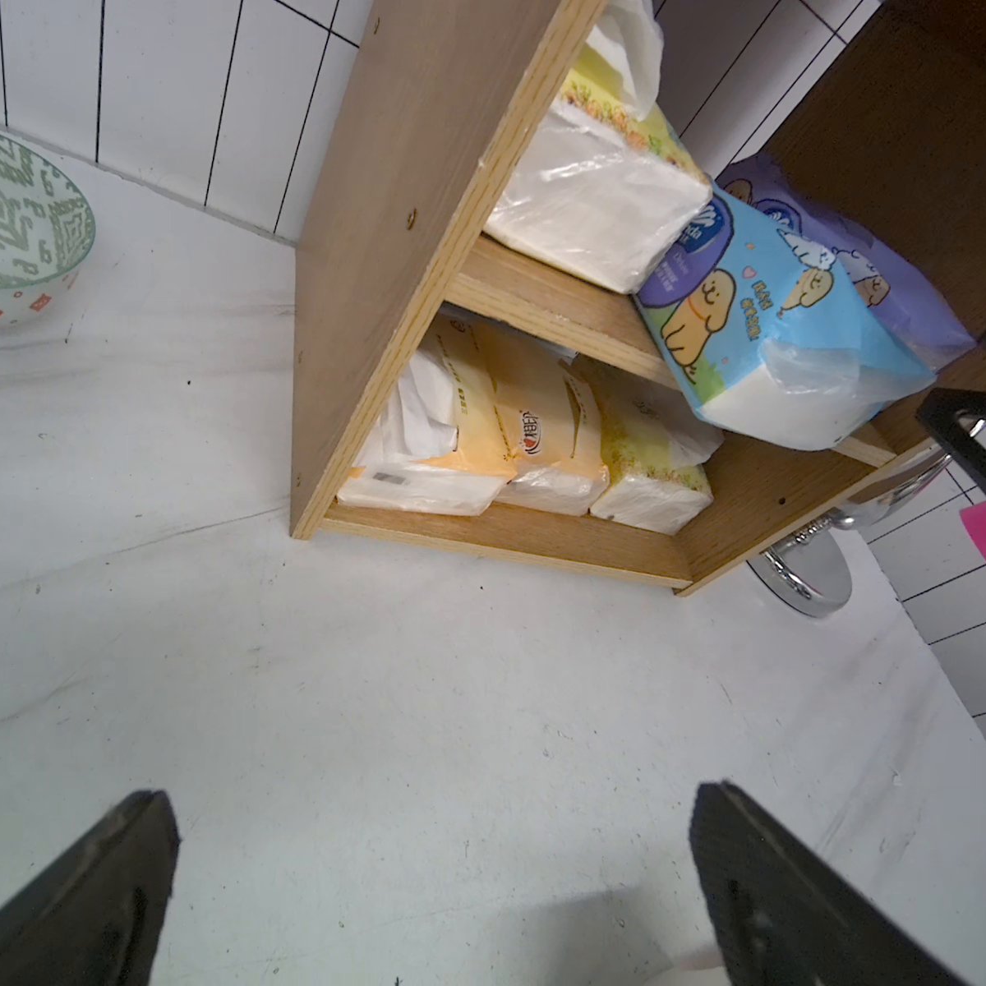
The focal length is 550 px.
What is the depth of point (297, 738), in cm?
25.2
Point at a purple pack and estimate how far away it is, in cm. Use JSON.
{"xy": [909, 306], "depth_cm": 27.1}
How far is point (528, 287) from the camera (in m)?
0.21
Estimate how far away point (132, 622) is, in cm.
24.5
